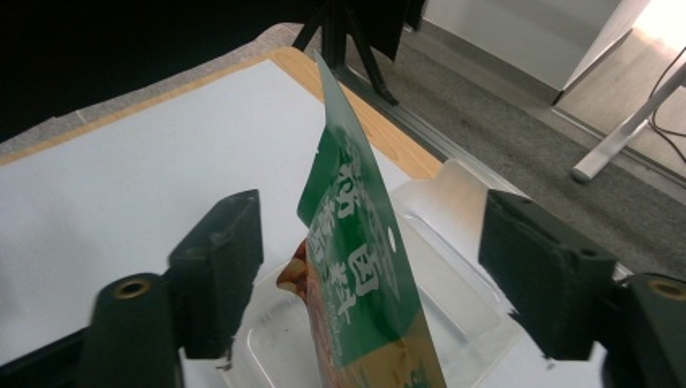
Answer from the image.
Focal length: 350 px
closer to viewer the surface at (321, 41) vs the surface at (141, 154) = surface at (141, 154)
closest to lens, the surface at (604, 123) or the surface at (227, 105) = surface at (227, 105)
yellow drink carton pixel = No yellow drink carton visible
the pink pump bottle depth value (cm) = Not in view
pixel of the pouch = (361, 274)
